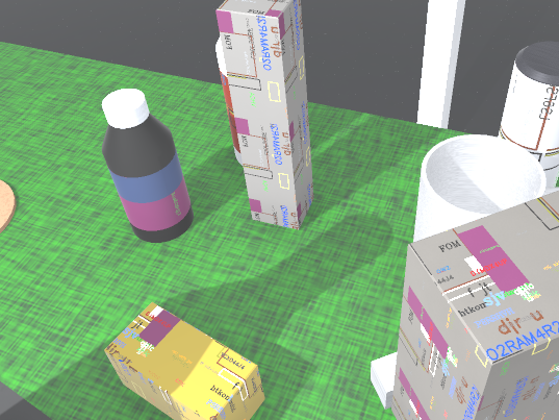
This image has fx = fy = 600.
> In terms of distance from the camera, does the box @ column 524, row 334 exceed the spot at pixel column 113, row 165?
no
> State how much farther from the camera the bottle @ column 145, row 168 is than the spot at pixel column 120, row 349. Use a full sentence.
The bottle @ column 145, row 168 is farther from the camera than the spot at pixel column 120, row 349 by 2.5 inches.
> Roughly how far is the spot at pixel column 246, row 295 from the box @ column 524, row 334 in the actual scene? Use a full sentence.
The straight-line distance between the spot at pixel column 246, row 295 and the box @ column 524, row 334 is 10.2 inches.
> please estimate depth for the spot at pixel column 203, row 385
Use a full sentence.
The distance between the lens and the spot at pixel column 203, row 385 is 14.2 inches.
